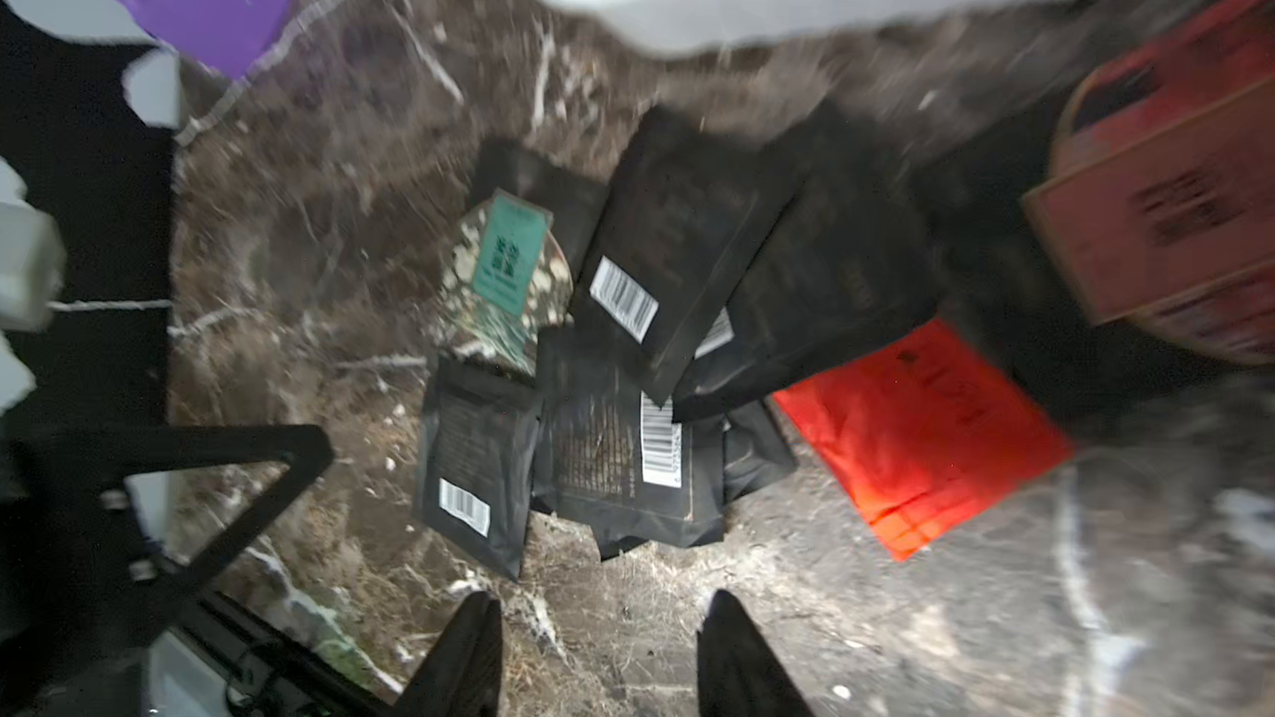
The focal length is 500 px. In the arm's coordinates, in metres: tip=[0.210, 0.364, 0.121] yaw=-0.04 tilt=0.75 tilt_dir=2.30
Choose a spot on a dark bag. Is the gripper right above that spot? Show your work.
Dark bag: pixel (478, 409)
Spot straight below the gripper: (746, 487)
Gap right in the picture ≈ -0.129 m
Gap up in the picture ≈ 0.017 m
Picture right, in the arm's axes = (cos(yaw), sin(yaw)) = (cos(-0.04), sin(-0.04)) = (0.999, -0.040)
Picture up, in the arm's axes = (-sin(yaw), cos(yaw)) = (0.040, 0.999)
Move = gap right · picture right + gap up · picture up = -0.129 · (0.999, -0.040) + 0.017 · (0.040, 0.999) = (-0.128, 0.022) m
Target = tip + move = (0.210, 0.364) + (-0.128, 0.022) = (0.082, 0.386) m
Distance to move = √((-0.128)² + 0.022²) = 0.130 m
Lined up (within 0.02 m)? 0.130 ≥ 0.02, so no
